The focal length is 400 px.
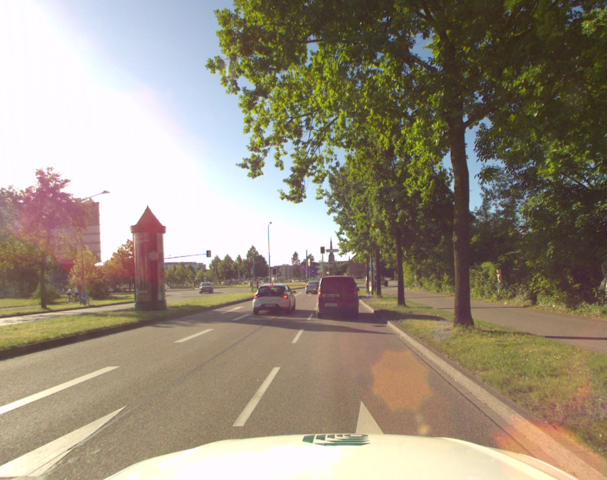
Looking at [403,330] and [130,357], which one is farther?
[403,330]

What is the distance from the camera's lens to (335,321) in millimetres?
15395

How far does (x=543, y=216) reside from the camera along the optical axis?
14164mm

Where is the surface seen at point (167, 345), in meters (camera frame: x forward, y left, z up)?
(10.21, 3.44, -2.64)

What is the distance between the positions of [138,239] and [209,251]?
37501mm

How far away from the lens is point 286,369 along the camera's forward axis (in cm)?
700

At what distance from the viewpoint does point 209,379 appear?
6.45 m

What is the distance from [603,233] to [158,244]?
62.9 feet

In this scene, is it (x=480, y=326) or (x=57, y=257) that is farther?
(x=57, y=257)

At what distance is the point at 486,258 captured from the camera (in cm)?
2529

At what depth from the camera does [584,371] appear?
535cm

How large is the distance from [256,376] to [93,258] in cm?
6238

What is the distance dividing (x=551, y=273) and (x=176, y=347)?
42.3 ft

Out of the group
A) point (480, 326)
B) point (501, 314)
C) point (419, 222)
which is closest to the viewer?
point (480, 326)

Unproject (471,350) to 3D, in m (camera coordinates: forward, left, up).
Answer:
(7.20, -3.17, -2.04)

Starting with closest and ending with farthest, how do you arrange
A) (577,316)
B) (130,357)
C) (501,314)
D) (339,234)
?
(130,357) → (577,316) → (501,314) → (339,234)

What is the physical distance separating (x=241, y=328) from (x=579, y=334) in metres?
9.74

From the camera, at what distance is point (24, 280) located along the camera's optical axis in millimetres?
80861

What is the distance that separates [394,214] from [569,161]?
12.2 metres

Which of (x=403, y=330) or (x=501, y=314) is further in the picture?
(x=501, y=314)

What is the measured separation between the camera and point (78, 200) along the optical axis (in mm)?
32932

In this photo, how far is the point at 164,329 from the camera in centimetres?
1386

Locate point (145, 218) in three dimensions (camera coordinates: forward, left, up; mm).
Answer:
(21252, 7977, 1005)
